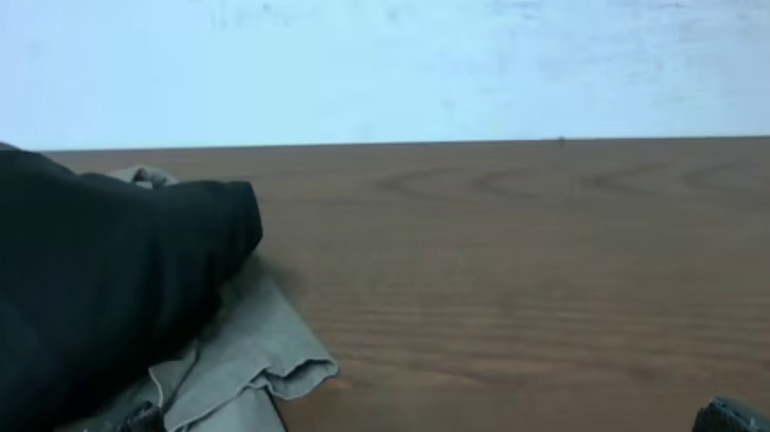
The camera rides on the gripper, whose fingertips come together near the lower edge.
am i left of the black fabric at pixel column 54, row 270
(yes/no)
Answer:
no
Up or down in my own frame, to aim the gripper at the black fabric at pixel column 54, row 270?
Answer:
down
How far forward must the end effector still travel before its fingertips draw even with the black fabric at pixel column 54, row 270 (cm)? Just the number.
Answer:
12.3
